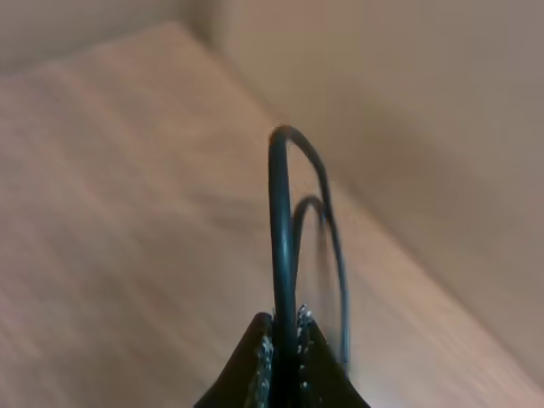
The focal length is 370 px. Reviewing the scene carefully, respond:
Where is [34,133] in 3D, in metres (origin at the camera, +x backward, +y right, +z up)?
(-0.266, -0.166, 0.050)

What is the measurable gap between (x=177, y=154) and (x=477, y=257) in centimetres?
23.3

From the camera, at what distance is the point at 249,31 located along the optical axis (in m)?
0.305

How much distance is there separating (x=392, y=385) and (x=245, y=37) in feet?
0.953

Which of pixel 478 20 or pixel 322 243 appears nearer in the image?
pixel 478 20

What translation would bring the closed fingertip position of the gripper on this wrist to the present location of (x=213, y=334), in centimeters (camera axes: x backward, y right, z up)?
(-13.3, -4.0, -4.7)

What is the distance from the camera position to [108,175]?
0.863 feet

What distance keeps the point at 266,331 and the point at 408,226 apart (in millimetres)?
232

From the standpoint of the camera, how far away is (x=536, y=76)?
17.4cm

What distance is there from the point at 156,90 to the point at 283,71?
106 mm

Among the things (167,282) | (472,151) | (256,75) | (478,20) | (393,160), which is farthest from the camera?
(256,75)

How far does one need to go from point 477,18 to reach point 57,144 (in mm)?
275

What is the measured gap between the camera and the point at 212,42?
34.6 centimetres

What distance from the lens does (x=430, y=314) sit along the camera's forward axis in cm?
26.8

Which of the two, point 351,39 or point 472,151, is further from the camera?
point 351,39

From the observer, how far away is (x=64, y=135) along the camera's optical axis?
271mm

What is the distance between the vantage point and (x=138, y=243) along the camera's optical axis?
0.245 m

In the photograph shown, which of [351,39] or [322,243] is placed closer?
[351,39]

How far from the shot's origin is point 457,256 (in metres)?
0.265

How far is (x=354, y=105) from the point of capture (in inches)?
10.46

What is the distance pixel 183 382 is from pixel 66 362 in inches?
2.50

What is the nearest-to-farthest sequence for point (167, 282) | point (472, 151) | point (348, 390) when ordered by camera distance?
1. point (348, 390)
2. point (472, 151)
3. point (167, 282)

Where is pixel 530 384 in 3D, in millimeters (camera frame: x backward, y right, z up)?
(-260, 192, -134)

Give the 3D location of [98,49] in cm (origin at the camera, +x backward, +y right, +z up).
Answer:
(-31.7, -14.6, 13.1)

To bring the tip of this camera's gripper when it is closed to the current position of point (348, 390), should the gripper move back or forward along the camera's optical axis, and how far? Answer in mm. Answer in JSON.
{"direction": "back", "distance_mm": 37}

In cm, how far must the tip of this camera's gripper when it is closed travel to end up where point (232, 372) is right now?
3.3

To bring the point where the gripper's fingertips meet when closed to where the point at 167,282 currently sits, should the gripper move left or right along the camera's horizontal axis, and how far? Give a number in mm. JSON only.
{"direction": "left", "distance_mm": 70}
